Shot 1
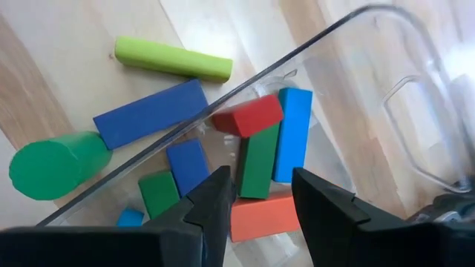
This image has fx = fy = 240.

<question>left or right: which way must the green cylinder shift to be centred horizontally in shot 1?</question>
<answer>right</answer>
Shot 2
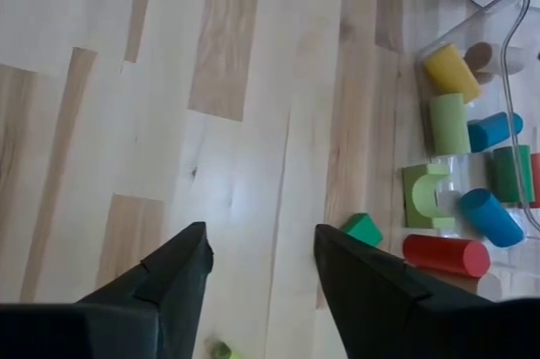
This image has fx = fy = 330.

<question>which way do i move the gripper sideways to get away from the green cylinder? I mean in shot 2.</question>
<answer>left</answer>
